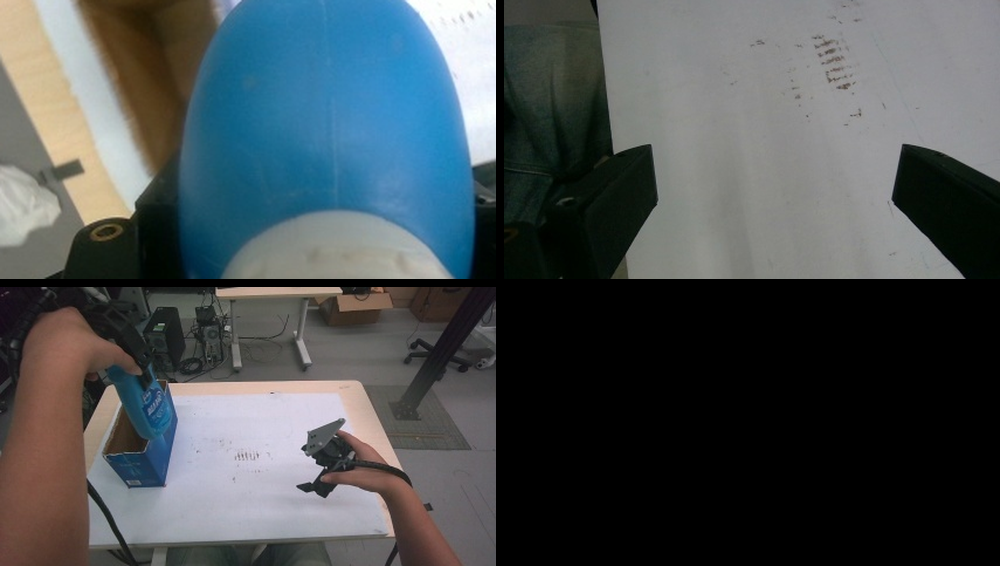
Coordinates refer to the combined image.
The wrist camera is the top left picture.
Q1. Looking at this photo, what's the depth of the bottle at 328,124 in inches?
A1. 2.6 in.

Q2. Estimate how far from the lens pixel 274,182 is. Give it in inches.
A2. 2.6 in.

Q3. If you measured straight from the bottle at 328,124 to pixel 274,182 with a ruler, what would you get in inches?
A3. 0.6 in.

